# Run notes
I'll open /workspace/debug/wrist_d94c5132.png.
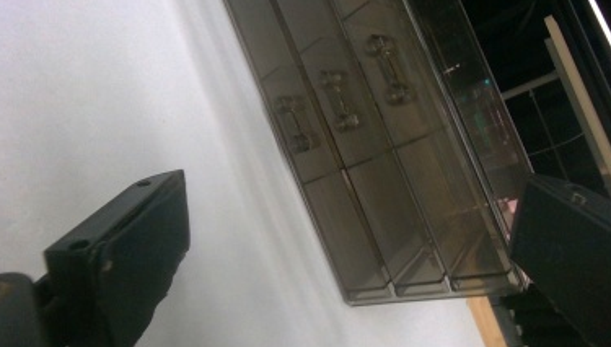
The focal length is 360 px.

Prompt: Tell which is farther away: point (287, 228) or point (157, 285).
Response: point (287, 228)

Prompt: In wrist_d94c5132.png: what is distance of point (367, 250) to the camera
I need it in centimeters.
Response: 20.5

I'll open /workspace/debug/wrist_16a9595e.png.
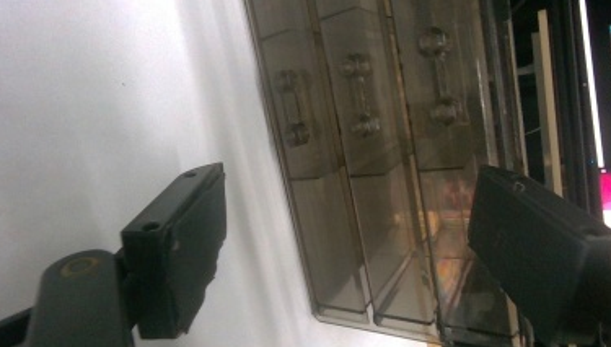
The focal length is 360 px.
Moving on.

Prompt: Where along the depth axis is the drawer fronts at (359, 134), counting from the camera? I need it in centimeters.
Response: 15.7

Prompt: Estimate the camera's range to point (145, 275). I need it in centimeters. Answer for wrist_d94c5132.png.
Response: 7.2

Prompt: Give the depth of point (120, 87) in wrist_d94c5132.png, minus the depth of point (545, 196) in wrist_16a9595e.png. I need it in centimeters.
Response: 8.5

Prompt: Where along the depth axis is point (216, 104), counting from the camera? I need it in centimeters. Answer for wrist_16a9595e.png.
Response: 15.4

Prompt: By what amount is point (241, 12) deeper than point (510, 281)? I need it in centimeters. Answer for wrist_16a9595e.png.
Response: 8.7

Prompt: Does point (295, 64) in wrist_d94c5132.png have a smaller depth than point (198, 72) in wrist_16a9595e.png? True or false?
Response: False

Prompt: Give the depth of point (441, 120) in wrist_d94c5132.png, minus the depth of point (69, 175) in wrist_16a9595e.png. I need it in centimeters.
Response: 5.7

